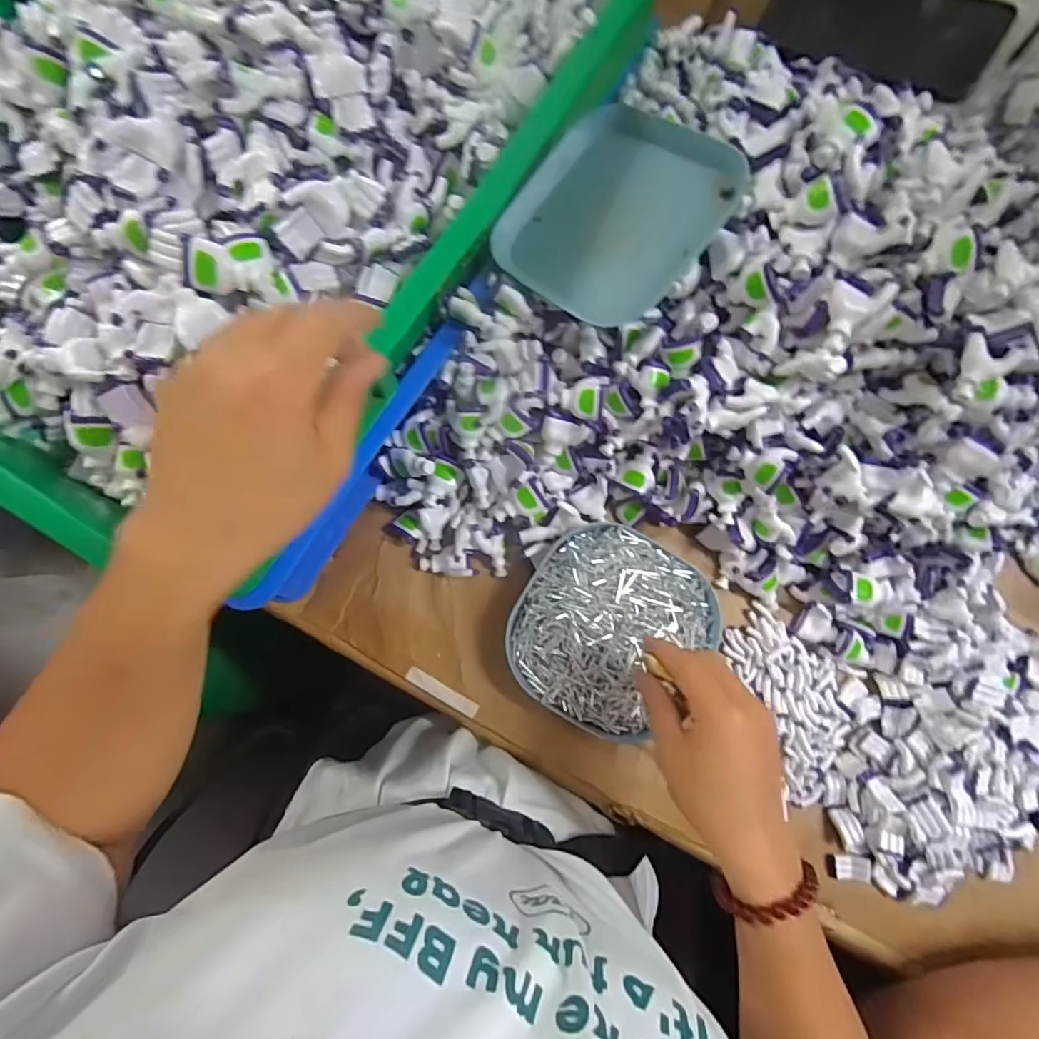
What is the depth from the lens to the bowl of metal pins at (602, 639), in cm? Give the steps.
Edge pixels: (663, 547), (557, 716)
Physical size parallel to the image plane ≈ 14.7 cm
Size in the image = √((663 - 557)² + (716 - 547)²) = 199 px
Focal length ≈ 540 px
Distance from the camera = focal length × physical size / size in the image = 540 × 14.7 / 199 = 39.9 cm
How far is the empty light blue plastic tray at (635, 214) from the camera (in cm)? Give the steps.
Edge pixels: (685, 127), (548, 303)
Physical size parallel to the image plane ≈ 14.8 cm
Size in the image = √((685 - 548)² + (303 - 127)²) = 223 px
Distance from the camera = focal length × physical size / size in the image = 540 × 14.8 / 223 = 35.8 cm
